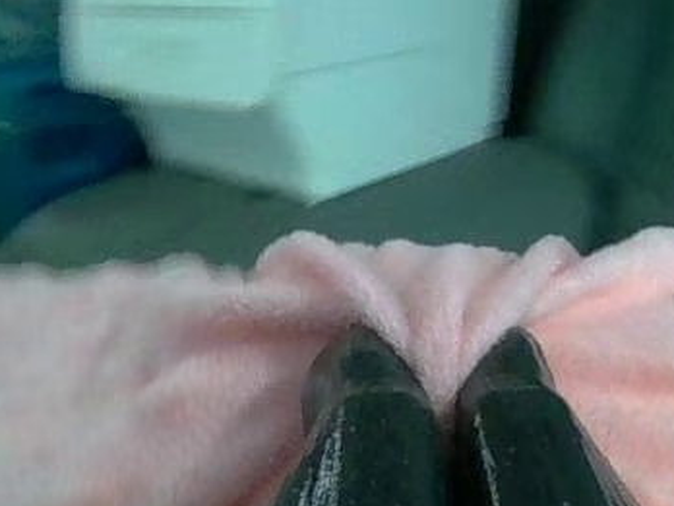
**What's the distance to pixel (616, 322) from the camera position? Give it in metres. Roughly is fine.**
0.12 metres, roughly.

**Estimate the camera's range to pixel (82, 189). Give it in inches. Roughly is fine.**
It's roughly 37 inches from the lens.

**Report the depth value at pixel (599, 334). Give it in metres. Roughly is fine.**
Pixel (599, 334) sits about 0.11 metres away.

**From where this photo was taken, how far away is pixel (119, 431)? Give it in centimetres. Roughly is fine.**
Roughly 11 centimetres.

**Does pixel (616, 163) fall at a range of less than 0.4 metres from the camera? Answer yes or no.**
No.

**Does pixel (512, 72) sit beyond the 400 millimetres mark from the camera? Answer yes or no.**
Yes.

